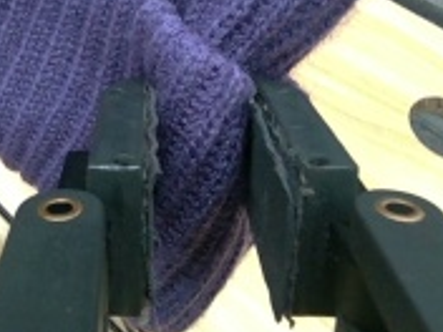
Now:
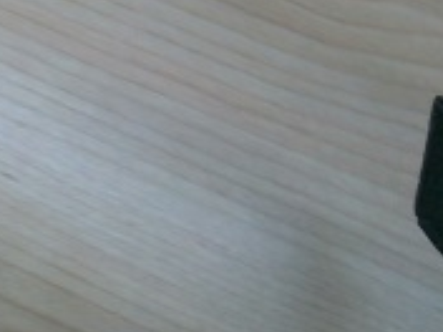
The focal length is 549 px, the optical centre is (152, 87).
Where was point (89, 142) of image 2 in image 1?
out of view
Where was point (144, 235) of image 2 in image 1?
out of view
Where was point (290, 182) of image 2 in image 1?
out of view
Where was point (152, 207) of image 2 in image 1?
out of view
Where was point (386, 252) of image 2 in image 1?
out of view
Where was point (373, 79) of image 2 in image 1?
out of view
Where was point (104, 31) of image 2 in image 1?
out of view
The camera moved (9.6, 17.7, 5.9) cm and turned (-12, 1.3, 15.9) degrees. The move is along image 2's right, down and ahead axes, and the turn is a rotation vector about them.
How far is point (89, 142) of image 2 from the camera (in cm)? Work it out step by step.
In image 1: out of view, so can't triangulate
Depth: about 14.8 cm
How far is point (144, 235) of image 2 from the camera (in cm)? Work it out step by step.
In image 1: out of view, so can't triangulate
Depth: about 13.7 cm
